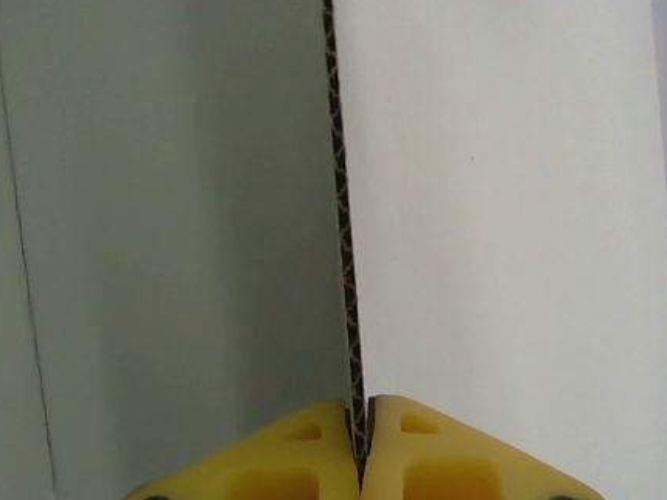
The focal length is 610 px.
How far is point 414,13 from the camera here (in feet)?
0.864

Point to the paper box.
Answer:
(165, 171)

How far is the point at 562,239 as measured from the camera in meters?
0.343

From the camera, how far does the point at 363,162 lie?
0.252 metres

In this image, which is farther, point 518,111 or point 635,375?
point 635,375

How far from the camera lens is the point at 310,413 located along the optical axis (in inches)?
3.42

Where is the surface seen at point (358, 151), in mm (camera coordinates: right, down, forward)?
(10, -41, 251)

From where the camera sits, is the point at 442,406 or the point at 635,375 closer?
the point at 442,406

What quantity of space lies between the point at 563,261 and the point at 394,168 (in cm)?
14.0

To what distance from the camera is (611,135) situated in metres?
0.369

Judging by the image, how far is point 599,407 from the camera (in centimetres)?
37.7

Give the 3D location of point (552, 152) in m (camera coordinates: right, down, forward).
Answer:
(0.123, -0.054, 0.331)

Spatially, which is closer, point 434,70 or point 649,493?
point 434,70

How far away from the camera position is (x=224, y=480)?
71mm

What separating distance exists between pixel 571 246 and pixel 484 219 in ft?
0.265

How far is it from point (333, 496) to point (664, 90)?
44.4 centimetres

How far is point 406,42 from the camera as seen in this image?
0.857ft

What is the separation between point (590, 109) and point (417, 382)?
7.78 inches
